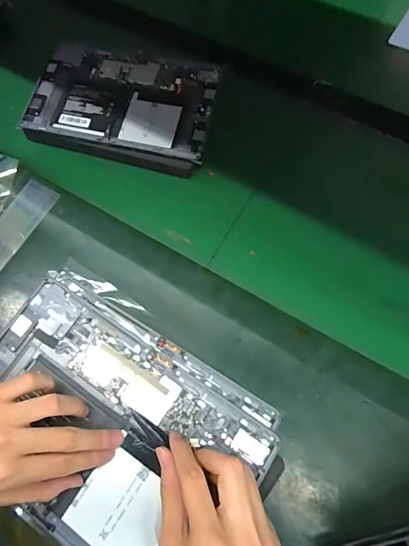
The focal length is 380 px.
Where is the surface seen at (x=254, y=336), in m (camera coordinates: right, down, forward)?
(0.047, 0.070, 0.442)

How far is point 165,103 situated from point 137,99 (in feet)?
0.131

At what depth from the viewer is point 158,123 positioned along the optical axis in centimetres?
50.9

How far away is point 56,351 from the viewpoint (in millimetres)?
330

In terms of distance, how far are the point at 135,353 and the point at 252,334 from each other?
0.154m

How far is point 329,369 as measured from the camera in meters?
0.440

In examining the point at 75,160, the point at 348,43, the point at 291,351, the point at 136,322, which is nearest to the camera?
the point at 136,322

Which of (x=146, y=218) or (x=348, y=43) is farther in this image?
(x=348, y=43)

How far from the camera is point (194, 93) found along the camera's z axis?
0.535 metres

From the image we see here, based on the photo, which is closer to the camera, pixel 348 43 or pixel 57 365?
pixel 57 365

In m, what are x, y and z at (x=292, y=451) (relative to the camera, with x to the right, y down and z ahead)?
(0.080, 0.179, 0.405)

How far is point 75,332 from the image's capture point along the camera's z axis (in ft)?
1.107

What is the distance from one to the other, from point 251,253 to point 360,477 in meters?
0.254

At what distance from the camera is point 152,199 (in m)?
0.492

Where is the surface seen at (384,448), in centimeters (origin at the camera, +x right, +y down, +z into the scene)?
(16.9, 17.4, 41.9)

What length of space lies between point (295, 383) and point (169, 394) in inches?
6.31

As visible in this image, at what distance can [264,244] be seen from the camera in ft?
1.595

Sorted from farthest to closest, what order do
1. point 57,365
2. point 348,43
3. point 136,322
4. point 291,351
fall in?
1. point 348,43
2. point 291,351
3. point 136,322
4. point 57,365

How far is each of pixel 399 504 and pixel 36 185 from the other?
523mm

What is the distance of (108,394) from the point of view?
32.4 centimetres

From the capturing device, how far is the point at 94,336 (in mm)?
338

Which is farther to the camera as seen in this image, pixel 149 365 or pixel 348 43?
pixel 348 43

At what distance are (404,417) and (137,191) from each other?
39.2cm
